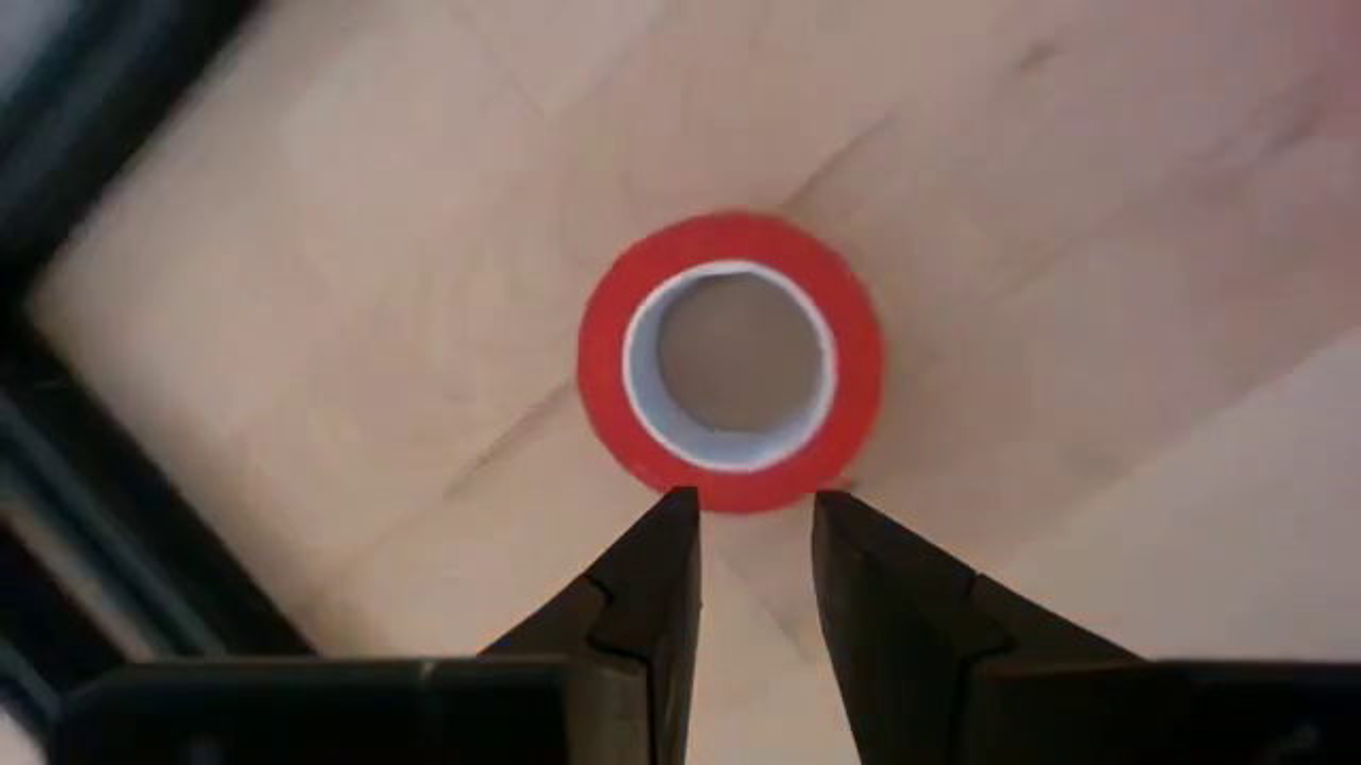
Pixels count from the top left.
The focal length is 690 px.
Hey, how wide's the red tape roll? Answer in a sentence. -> The red tape roll measures 0.062m across.
